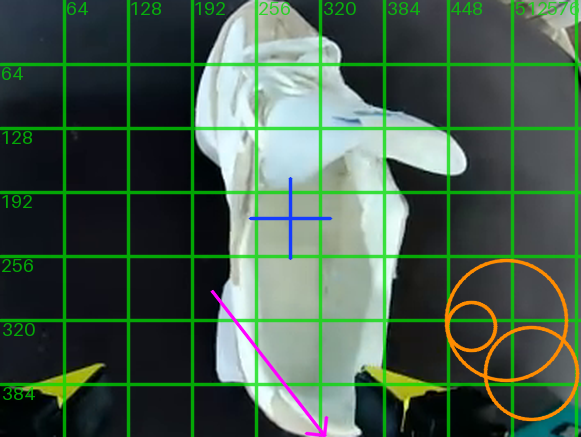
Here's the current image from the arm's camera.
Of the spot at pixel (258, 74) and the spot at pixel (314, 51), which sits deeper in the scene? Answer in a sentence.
Of the spot at pixel (258, 74) and the spot at pixel (314, 51), the one farther from the camera is the spot at pixel (314, 51).
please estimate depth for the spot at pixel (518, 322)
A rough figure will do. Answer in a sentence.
The picture puts the spot at pixel (518, 322) at a depth of 13 in.
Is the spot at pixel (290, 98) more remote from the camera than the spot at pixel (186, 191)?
No
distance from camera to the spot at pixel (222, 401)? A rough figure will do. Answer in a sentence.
The estimated depth of the spot at pixel (222, 401) from the camera is 9 in.
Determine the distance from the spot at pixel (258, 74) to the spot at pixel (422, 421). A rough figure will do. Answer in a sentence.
From the spot at pixel (258, 74) to the spot at pixel (422, 421) it is 6 in.
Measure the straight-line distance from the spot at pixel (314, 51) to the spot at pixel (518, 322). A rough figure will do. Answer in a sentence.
The spot at pixel (314, 51) and the spot at pixel (518, 322) are 14 in apart.
